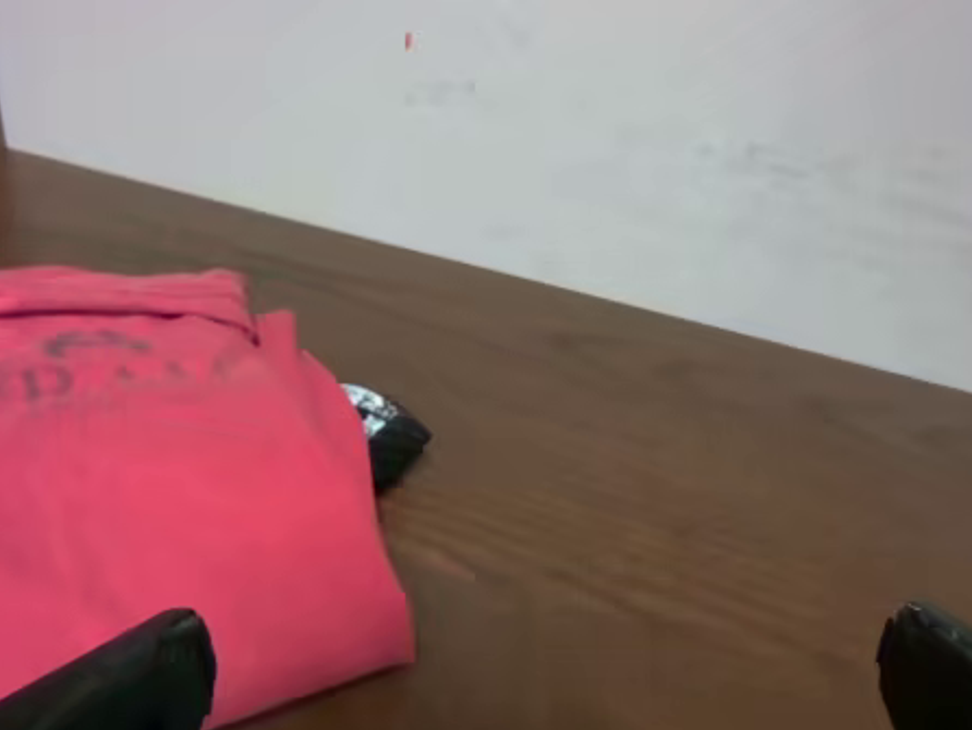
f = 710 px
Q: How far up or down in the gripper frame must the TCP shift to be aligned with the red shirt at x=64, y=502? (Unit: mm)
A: For the arm to point straight at the red shirt at x=64, y=502, its up/down shift in the tool frame is 64 millimeters down.
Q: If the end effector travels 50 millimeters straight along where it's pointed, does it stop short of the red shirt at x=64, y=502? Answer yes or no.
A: yes
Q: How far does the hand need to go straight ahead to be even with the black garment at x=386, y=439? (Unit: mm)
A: It's 228 millimeters.
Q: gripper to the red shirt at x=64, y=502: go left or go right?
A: The answer is left.
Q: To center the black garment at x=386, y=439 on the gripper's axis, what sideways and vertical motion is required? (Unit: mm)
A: You'd move 79 millimeters to the left and 99 millimeters down.
